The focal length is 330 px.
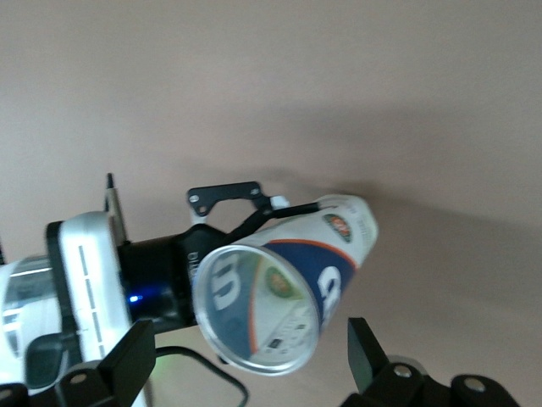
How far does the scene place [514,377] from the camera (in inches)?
12.29

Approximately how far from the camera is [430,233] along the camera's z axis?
12.72 inches

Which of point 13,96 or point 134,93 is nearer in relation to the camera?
point 134,93

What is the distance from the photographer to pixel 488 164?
282mm

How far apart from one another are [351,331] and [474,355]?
0.895 ft

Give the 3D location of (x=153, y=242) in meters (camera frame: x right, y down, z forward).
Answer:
(-0.098, 0.031, 0.269)

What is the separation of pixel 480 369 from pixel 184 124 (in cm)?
46.3

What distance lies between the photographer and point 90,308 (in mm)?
198

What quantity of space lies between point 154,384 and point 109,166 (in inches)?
19.05

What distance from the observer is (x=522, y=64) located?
0.832 feet

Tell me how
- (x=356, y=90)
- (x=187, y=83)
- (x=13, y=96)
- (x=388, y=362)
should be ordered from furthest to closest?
(x=13, y=96)
(x=187, y=83)
(x=356, y=90)
(x=388, y=362)

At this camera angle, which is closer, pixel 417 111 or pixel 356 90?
pixel 417 111

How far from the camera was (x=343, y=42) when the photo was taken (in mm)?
323

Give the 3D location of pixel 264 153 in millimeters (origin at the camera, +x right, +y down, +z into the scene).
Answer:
(-11, -64, 407)

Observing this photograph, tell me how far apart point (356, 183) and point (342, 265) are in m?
0.141

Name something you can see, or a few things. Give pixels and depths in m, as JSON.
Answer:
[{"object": "blue tennis-ball can", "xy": [329, 254], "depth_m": 0.224}]

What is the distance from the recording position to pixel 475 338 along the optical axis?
0.324 metres

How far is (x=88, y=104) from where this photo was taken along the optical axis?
597mm
